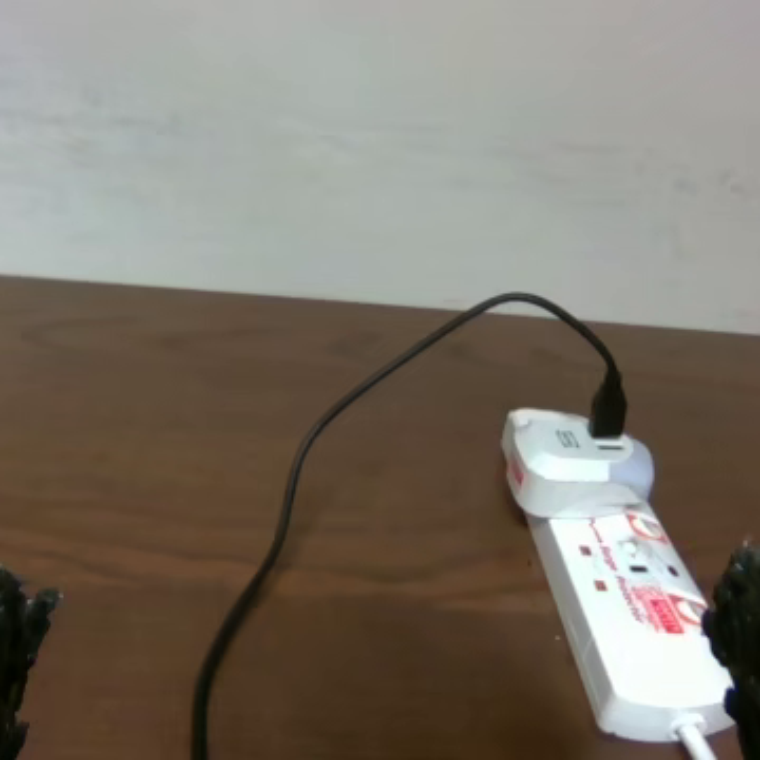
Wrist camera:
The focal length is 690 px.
Prompt: The charger at (294,482) sideways from the fingers: how far?
Response: Left by 3.4 cm

Prompt: Is the charger at (294,482) beyond where the jaws end up after a 60 cm advance along their pointing direction?
Response: No

